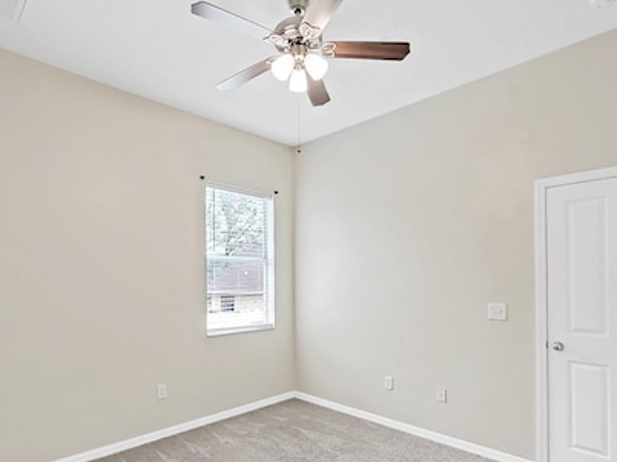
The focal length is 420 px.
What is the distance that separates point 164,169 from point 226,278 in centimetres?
119

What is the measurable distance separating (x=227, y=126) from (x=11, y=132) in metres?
1.86

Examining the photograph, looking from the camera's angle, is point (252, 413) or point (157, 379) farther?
point (252, 413)

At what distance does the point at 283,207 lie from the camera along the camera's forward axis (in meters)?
4.64

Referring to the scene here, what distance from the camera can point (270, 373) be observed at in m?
4.28

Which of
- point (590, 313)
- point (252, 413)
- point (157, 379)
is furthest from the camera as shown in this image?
point (252, 413)

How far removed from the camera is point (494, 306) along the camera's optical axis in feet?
10.3

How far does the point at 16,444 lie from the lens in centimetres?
253

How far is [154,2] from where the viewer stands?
2387 mm

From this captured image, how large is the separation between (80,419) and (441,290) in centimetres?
296

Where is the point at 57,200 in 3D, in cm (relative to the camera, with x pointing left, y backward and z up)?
(179, -292, 20)

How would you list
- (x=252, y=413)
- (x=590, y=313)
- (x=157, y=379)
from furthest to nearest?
(x=252, y=413), (x=157, y=379), (x=590, y=313)

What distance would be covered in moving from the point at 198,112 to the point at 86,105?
966 mm

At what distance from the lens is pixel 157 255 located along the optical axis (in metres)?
3.46

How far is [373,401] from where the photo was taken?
12.5 ft

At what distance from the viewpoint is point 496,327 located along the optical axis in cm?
313

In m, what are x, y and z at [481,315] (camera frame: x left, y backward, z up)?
(-1.31, -3.22, -0.66)

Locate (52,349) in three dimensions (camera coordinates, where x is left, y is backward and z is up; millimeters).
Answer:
(1806, -2783, -841)

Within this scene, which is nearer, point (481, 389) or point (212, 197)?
point (481, 389)

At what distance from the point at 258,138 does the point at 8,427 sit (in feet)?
10.7

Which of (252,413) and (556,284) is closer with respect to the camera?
(556,284)

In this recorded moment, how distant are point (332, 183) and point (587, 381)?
2.71 meters

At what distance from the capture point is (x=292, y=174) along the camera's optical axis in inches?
188
